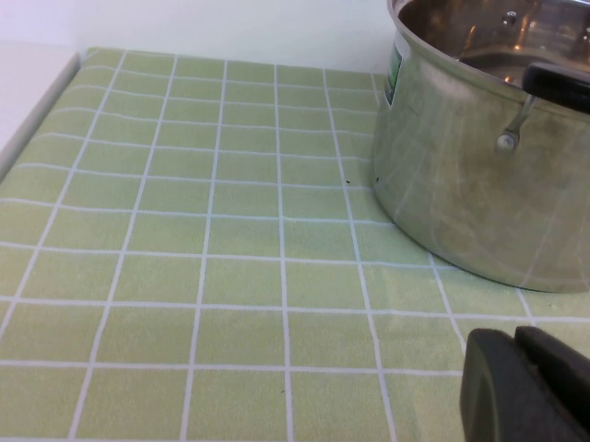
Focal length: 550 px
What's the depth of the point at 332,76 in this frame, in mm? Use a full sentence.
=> The camera depth at the point at 332,76 is 629 mm.
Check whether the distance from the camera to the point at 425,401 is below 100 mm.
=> No
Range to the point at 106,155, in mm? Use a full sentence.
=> From the lens, the point at 106,155 is about 462 mm away.
